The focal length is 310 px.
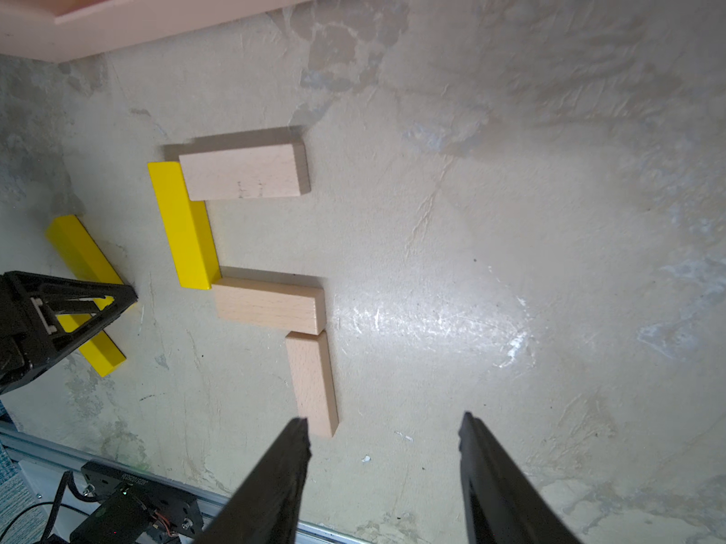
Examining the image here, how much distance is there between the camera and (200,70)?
208 millimetres

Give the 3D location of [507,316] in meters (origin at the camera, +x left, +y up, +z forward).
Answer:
(-0.093, -0.026, 0.189)

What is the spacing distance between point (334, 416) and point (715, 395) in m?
0.25

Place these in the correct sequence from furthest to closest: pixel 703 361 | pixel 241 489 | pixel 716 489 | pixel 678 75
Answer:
pixel 716 489
pixel 703 361
pixel 678 75
pixel 241 489

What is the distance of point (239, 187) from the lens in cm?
20.9

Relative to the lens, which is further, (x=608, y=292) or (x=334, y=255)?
(x=334, y=255)

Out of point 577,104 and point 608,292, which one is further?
point 608,292

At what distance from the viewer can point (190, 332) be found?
300mm

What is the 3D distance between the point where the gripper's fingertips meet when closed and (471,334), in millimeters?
126

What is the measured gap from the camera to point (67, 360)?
0.40m

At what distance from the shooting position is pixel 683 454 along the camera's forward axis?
0.587 ft

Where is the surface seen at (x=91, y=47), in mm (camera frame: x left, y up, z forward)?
(178, 138, 214)

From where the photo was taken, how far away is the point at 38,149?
11.42 inches

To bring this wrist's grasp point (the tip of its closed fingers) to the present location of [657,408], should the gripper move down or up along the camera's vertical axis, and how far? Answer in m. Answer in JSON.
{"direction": "down", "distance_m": 0.028}

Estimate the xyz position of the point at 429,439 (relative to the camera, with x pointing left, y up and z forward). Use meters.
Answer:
(-0.055, -0.126, 0.245)

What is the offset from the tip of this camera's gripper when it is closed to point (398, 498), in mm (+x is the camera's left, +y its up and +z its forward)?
(-26, -144, 185)

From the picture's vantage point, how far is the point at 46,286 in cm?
23.6

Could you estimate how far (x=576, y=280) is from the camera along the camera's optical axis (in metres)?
0.17

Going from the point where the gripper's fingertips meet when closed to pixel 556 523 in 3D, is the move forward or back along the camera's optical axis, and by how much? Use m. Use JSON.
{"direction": "back", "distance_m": 0.038}

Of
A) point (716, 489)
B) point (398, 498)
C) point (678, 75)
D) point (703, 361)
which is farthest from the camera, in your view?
point (398, 498)

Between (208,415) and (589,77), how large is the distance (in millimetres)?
406

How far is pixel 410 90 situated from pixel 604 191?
0.11 m

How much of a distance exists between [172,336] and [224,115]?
0.21m

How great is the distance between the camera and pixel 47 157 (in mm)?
289

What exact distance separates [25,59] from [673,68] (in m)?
0.43

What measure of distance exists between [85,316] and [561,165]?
380mm

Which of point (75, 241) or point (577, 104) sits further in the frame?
point (75, 241)
